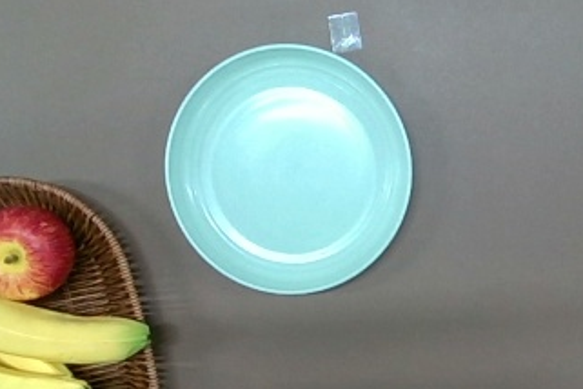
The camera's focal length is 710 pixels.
the depth at the brown wicker basket at 98,289 in cm? No need to be exact. Answer: About 60 cm.
How long would a straight line from the red-yellow apple at 22,249 to the plate at 289,155 be in cm? No need to be exact. Answer: 22 cm
I'm about to grab the plate at 289,155. How wide is it in cm? No need to be exact. Answer: Best guess: 20 cm.
